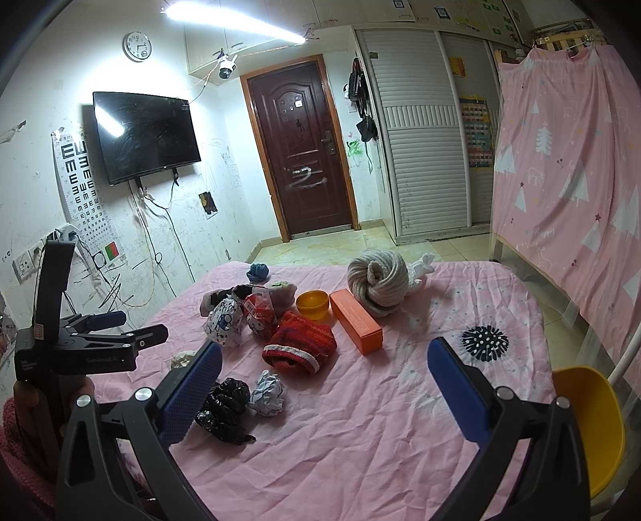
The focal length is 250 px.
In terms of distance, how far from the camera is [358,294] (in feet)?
0.912

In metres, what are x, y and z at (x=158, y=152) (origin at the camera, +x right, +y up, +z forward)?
(-0.995, 0.737, 1.125)

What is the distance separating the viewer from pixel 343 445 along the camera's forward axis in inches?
5.96

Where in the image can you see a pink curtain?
[569,192]

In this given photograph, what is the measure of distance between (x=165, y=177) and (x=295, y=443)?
5.516 feet

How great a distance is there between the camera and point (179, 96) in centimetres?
128.3

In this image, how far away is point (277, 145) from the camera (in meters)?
2.353

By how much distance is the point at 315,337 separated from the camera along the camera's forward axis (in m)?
0.240

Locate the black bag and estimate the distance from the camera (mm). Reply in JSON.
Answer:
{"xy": [224, 409], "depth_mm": 170}

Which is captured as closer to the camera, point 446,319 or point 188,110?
point 446,319

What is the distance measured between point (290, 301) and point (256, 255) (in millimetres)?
2460

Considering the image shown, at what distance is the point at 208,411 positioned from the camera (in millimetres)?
166

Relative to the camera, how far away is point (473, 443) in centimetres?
12.0

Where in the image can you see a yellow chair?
[593,425]

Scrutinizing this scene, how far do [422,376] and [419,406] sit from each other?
33mm

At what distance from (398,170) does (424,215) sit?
1.538ft

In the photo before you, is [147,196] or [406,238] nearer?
[147,196]

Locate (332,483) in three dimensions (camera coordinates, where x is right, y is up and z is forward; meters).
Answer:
(0.007, -0.145, 0.124)

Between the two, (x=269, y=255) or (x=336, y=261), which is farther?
(x=269, y=255)

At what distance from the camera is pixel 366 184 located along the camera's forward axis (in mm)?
2484
